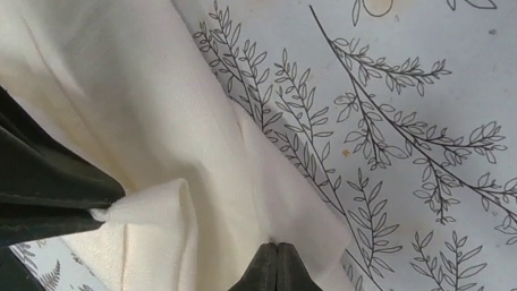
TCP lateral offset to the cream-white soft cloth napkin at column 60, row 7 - left by 79 mm
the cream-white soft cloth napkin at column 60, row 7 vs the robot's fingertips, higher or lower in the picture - higher
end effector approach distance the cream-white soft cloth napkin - 73 mm
